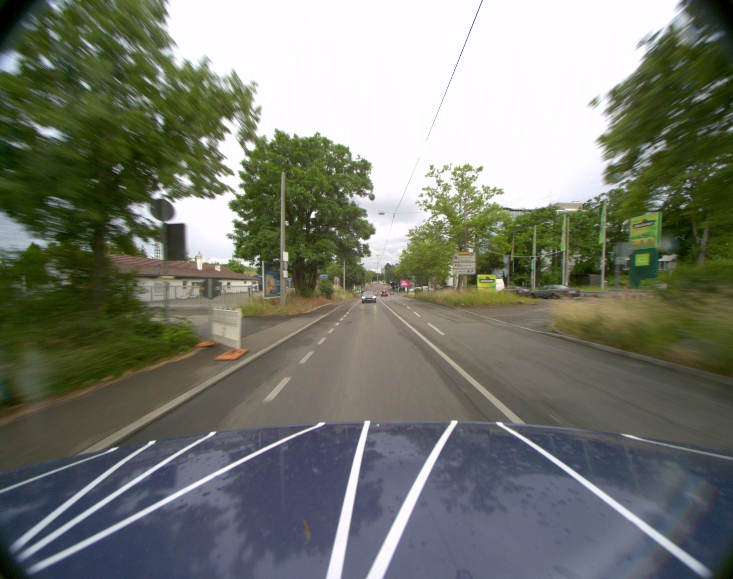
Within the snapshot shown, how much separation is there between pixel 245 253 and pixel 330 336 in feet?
43.0

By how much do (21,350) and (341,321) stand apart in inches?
415

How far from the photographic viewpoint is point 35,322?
20.0ft

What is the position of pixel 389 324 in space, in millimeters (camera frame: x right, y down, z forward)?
(977, 1493, 11830)

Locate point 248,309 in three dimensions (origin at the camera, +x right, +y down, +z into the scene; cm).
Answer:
(-741, 107, 1605)

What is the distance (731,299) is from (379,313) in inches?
556

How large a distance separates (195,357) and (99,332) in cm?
187

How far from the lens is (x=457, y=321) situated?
13.1 metres

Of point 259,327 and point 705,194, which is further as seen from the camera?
point 259,327

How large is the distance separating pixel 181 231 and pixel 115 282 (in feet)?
8.65

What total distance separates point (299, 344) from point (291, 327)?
3764mm

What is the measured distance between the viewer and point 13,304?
588 centimetres

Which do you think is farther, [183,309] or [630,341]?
[183,309]

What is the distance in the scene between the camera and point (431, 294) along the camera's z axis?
35.0 metres

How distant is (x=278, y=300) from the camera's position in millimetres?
18003

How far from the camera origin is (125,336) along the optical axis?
590cm

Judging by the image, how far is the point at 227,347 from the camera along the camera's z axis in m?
6.64

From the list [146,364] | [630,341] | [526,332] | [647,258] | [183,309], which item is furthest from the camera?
[647,258]

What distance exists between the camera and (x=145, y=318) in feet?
24.8

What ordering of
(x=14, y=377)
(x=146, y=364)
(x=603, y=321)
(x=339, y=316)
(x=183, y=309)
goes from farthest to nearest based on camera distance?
(x=183, y=309) > (x=339, y=316) > (x=603, y=321) > (x=146, y=364) > (x=14, y=377)

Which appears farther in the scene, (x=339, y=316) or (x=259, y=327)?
(x=339, y=316)

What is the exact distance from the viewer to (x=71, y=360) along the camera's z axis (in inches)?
185

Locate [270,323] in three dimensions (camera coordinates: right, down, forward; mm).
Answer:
(-5097, 1635, 13451)
